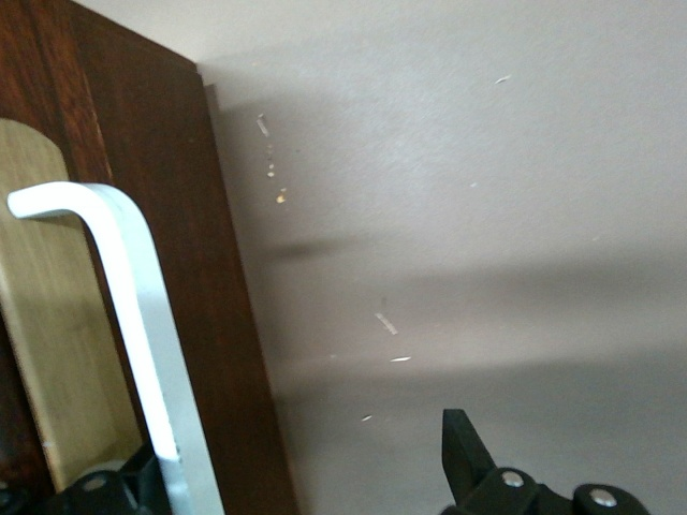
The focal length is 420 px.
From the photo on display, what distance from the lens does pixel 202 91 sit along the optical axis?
0.255 meters

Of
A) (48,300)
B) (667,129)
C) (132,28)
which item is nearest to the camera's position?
(48,300)

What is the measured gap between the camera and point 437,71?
223 mm

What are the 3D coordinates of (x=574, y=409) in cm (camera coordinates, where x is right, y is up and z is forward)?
(12.8, -8.3, 23.2)

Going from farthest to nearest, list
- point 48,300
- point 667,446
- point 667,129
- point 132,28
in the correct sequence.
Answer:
1. point 132,28
2. point 667,446
3. point 667,129
4. point 48,300

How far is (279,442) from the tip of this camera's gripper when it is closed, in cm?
12.9

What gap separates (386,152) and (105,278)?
0.157m

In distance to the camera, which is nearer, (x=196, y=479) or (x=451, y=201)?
(x=196, y=479)

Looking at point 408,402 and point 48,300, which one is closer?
point 48,300

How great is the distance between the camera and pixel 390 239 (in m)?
0.244

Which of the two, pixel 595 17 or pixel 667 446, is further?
pixel 667 446

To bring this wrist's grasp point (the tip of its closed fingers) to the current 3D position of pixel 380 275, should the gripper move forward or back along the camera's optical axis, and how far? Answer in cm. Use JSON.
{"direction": "forward", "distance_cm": 8.5}

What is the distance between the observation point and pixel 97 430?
5.01 inches

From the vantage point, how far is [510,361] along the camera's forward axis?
23.7 centimetres

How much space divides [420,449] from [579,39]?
9.62 inches

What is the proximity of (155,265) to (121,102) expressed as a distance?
3.87 inches

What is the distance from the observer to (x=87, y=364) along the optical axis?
129 mm

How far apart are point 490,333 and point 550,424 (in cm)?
6.3

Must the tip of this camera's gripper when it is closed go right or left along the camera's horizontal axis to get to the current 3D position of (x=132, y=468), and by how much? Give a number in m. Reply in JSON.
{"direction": "left", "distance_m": 0.049}

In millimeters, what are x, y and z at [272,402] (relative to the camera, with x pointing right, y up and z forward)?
(-49, -93, 274)

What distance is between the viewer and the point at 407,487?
26.7 centimetres

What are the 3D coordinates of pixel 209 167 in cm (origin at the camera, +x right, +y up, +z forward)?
(-8.1, 5.6, 24.7)

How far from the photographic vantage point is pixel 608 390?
22.5 centimetres

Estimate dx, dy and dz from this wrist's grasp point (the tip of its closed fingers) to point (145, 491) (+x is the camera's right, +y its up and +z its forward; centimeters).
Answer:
(-4.6, -0.2, -5.0)

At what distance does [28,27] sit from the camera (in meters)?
0.148

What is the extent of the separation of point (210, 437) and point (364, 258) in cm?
12.6

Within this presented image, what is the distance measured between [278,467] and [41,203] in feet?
0.705
